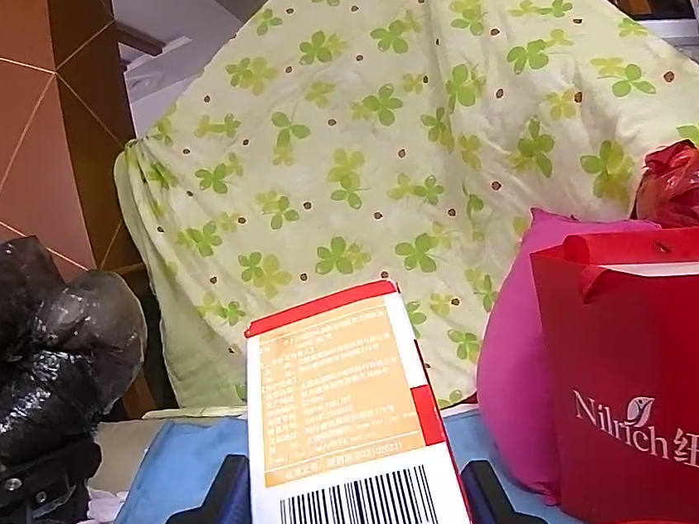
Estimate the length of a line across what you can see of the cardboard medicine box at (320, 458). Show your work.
True span ≈ 4.4 cm
Endpoints: (250, 474), (446, 432)
Span in the image = √((446 - 250)² + (474 - 432)²) = 200 px
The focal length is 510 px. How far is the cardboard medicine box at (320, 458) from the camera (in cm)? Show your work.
Depth = focal length · true span / span in the image = 510 · 4.4 / 200 = 11.2 cm
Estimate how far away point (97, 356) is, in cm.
18.4
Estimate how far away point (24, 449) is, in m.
0.164
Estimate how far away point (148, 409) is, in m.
1.276
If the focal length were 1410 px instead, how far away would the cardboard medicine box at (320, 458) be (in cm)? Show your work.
Depth = focal length · true span / span in the image = 1410 · 4.4 / 200 = 31.0 cm
